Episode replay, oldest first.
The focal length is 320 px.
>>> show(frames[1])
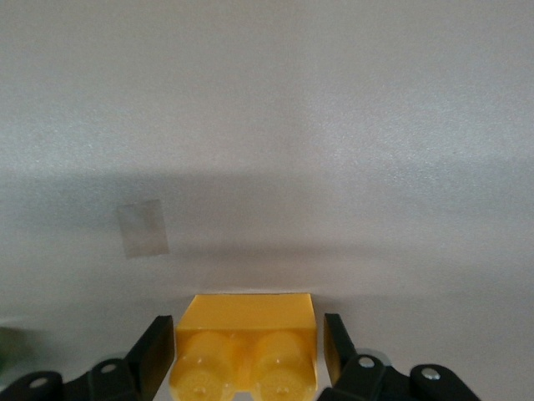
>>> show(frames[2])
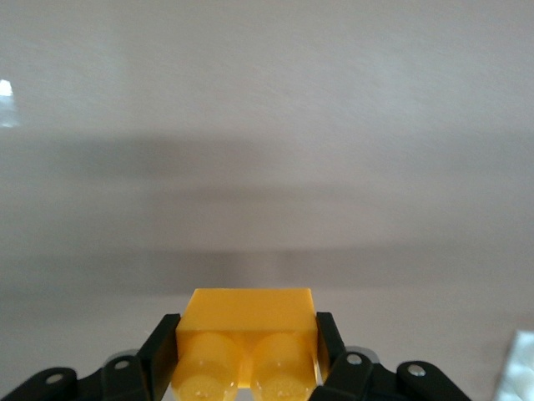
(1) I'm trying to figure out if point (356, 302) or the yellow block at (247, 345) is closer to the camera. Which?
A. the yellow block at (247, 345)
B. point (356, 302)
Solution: A
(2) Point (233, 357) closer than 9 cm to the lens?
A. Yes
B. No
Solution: B
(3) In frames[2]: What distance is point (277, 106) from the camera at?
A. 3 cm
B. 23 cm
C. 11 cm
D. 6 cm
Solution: B
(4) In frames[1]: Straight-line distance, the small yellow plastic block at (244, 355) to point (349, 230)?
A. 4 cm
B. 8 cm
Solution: B
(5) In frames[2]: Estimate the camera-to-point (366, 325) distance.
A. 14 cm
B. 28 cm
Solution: B
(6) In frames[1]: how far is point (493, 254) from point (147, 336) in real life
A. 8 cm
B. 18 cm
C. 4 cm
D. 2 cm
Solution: B
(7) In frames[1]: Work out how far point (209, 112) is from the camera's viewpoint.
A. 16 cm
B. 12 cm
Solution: A
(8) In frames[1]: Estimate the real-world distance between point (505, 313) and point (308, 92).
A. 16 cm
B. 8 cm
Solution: A
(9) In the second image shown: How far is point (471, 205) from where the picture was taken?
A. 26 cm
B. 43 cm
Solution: A
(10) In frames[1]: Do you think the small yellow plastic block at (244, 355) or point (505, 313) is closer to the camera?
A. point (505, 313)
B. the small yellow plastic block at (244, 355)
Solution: B
